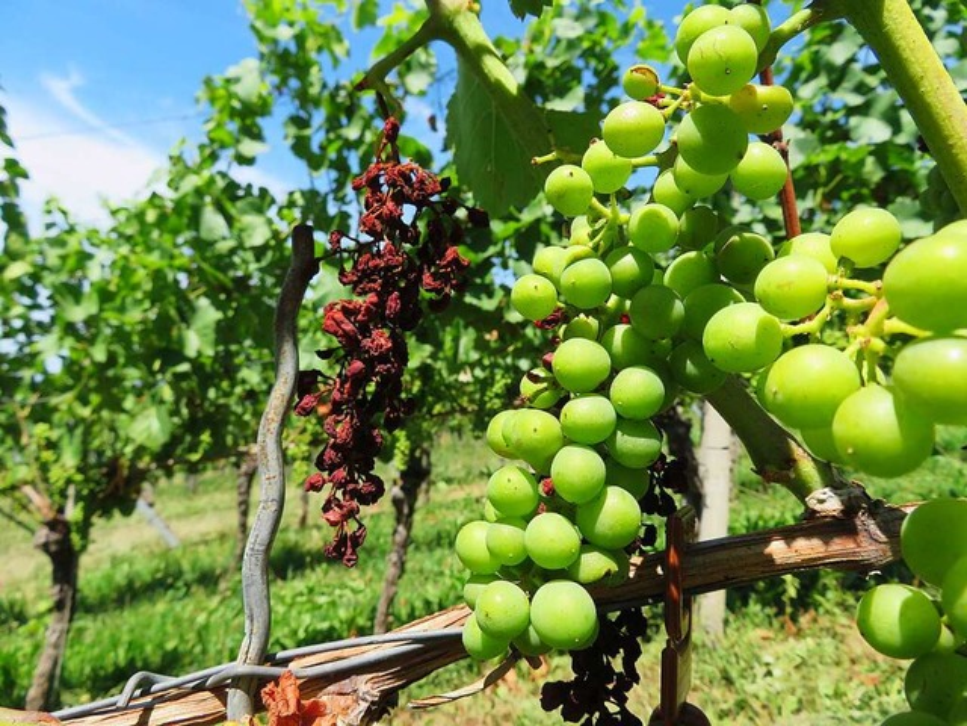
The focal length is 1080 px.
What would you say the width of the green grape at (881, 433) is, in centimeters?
Approximately 1.5 centimetres

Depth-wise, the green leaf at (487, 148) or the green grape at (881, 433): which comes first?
The green grape

